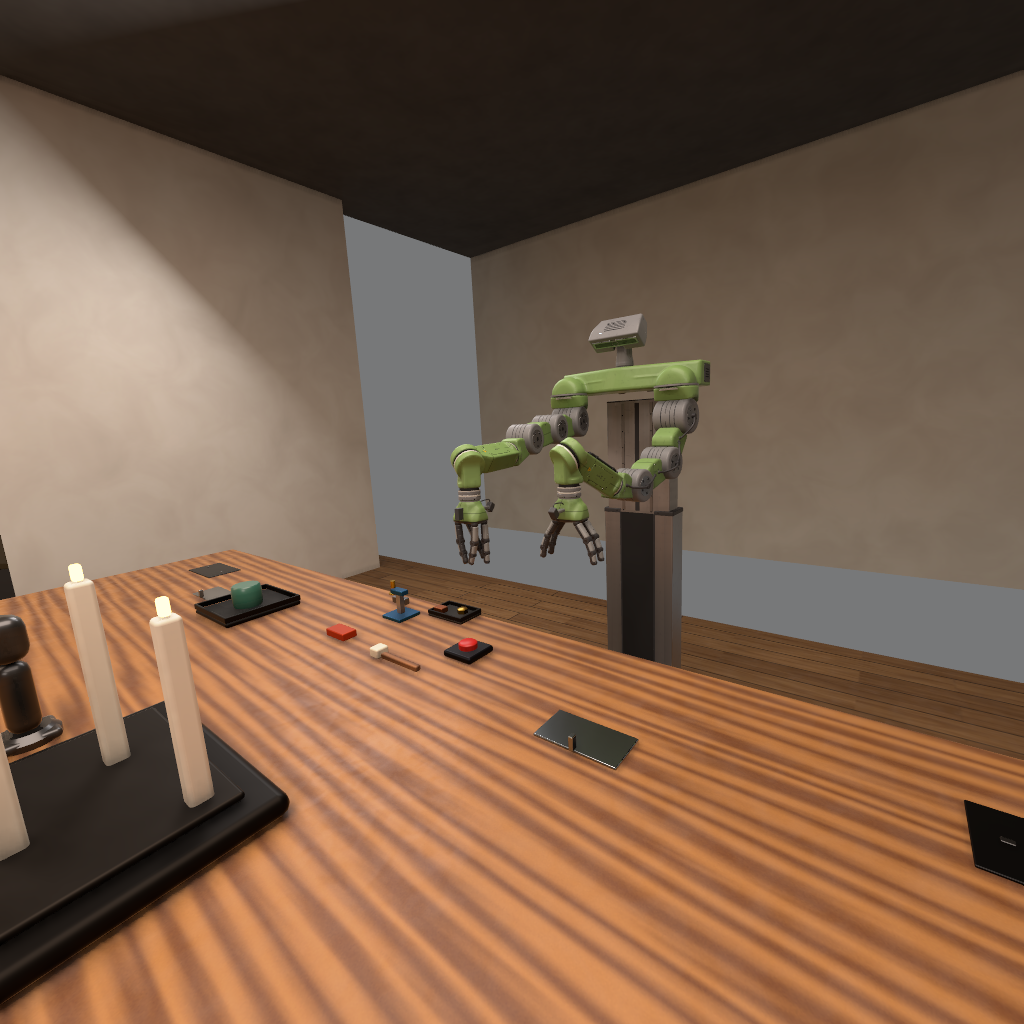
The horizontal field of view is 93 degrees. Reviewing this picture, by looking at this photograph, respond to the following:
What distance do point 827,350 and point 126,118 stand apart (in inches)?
204.84

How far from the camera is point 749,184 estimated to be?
405.1cm

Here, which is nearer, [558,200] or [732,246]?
[732,246]

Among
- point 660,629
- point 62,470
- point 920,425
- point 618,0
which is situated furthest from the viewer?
point 920,425

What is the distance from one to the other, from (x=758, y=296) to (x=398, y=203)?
3.301 m

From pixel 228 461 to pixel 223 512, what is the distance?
39.2cm

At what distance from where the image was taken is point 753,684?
96.11 inches

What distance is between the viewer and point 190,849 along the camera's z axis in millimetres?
694

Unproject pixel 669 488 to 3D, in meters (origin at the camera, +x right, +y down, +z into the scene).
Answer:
(0.575, -0.086, 1.769)

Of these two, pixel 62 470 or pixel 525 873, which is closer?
pixel 525 873

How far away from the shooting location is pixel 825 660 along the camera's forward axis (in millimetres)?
2636

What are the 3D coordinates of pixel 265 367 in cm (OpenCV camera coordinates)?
(-197.3, -115.6, 387.9)

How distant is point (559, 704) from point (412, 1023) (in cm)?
60.7

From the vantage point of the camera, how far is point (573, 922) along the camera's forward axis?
60.2 centimetres

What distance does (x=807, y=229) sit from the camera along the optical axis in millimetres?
3865

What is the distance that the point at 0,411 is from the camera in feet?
9.017

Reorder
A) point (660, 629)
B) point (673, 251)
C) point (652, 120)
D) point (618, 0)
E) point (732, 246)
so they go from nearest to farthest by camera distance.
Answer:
point (660, 629), point (618, 0), point (652, 120), point (732, 246), point (673, 251)

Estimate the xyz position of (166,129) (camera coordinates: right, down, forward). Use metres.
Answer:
(-2.280, -2.524, 3.199)

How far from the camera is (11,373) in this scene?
9.095ft

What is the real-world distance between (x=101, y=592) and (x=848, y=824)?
2.612m

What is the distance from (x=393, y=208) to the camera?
451.1cm

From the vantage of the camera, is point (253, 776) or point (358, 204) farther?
point (358, 204)

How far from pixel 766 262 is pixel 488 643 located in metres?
4.267
